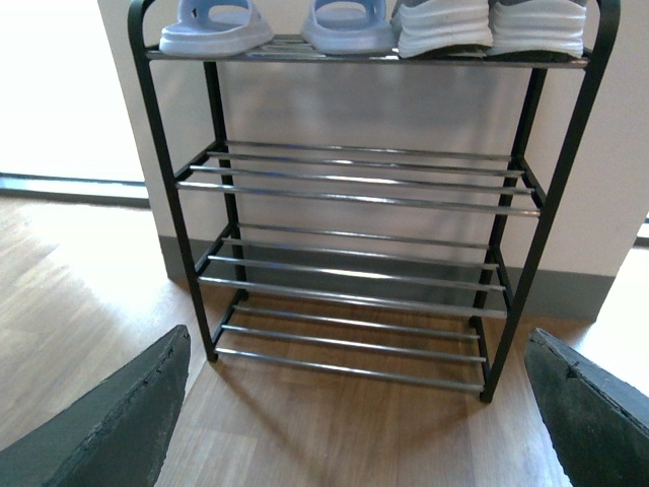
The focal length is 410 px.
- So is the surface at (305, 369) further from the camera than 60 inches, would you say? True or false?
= False
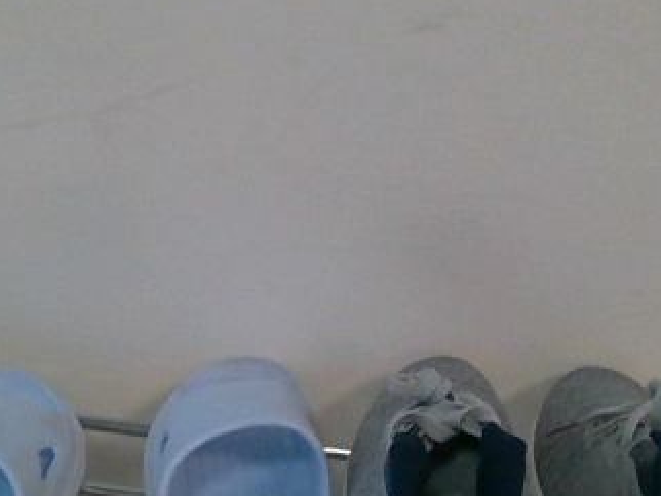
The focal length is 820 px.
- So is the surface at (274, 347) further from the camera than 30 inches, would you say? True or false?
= False
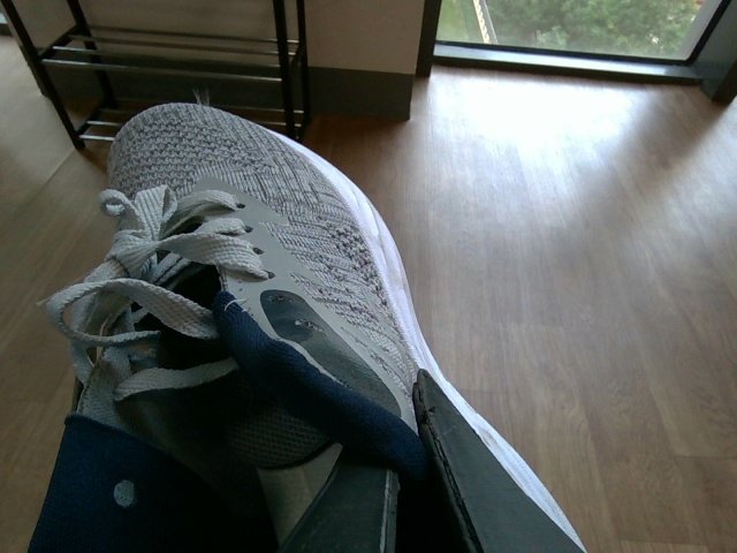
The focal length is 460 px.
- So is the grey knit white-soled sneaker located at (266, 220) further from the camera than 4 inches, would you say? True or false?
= True
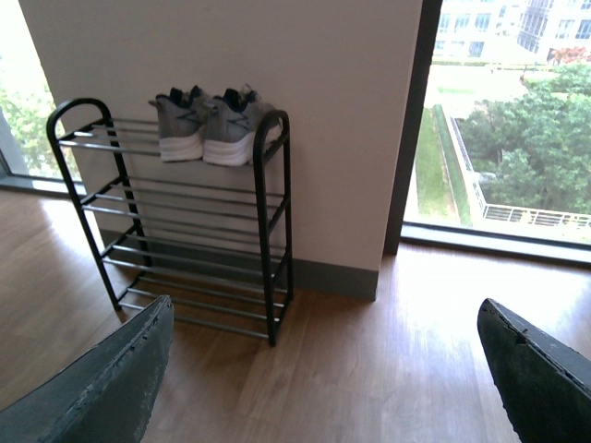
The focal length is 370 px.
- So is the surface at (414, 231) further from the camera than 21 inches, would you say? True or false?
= True
